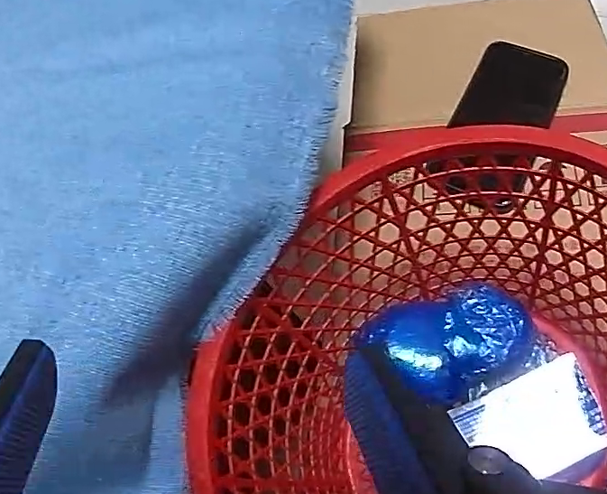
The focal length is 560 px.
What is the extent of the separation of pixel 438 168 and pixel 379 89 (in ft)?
0.665

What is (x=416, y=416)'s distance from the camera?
94mm

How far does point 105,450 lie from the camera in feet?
0.696

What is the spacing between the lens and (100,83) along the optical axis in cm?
28.7

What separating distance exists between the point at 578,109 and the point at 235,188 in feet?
0.981

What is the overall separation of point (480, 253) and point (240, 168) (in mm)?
156

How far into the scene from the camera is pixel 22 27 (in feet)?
1.205

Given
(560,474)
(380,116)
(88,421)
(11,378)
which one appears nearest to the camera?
(11,378)

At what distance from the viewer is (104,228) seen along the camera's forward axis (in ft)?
0.757

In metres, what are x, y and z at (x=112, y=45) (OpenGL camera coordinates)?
(-0.112, 0.120, -0.301)

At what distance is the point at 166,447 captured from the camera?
0.780 ft

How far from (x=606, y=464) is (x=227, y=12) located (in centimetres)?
31.8

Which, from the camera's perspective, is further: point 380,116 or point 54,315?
point 380,116

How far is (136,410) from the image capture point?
22.3cm

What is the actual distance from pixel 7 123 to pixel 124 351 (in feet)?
0.628

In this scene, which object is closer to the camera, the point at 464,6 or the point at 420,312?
the point at 420,312

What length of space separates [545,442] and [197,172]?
212 millimetres

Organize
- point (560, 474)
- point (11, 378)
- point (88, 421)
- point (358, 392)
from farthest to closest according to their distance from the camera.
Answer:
point (560, 474) > point (88, 421) > point (358, 392) > point (11, 378)

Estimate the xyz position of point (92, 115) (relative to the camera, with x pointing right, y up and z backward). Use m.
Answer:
(-0.111, 0.070, -0.275)

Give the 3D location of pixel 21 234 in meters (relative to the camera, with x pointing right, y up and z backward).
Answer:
(-0.139, 0.005, -0.249)

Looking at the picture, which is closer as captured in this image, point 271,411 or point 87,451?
point 87,451

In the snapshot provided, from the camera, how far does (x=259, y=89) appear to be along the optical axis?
244 mm

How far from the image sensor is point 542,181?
0.254 m
